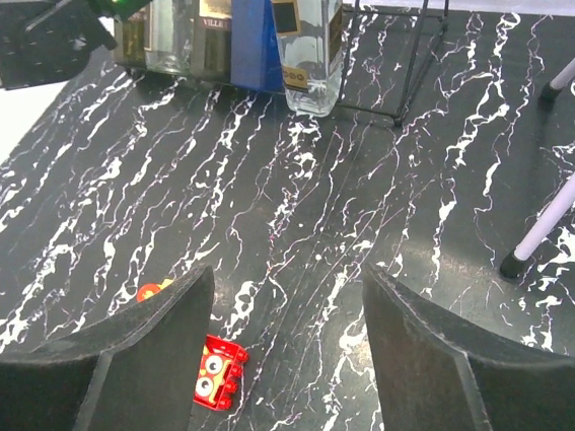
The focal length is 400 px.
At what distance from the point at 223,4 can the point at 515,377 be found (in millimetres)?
605

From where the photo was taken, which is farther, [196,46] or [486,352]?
[196,46]

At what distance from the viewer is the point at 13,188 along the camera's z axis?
0.65m

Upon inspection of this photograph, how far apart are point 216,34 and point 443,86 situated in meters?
0.33

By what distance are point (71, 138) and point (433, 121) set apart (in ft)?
1.90

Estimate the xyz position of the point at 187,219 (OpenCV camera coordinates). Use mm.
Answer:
(-134, 6, 533)

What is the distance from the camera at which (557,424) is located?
1.80 inches

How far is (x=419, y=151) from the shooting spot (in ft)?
1.63

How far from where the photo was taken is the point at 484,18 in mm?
580

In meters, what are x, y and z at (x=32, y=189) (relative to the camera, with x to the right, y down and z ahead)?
(-0.409, -0.042, 0.637)

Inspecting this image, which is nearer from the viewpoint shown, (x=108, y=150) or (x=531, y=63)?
(x=531, y=63)

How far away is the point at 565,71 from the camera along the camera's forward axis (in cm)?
43.6

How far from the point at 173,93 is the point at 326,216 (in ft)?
1.19

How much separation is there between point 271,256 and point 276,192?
90 millimetres

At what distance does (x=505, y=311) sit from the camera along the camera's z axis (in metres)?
0.38

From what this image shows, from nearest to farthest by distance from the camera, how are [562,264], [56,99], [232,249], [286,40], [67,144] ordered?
[562,264]
[286,40]
[232,249]
[67,144]
[56,99]

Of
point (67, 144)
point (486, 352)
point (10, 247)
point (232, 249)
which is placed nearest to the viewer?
point (486, 352)

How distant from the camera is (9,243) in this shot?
592 millimetres

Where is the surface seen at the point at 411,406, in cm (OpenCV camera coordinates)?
(2.8, 4.4, 9.0)

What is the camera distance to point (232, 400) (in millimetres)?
407

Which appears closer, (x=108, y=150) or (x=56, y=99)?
(x=108, y=150)

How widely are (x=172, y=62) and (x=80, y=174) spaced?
23.1cm

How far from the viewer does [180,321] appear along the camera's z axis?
106 millimetres
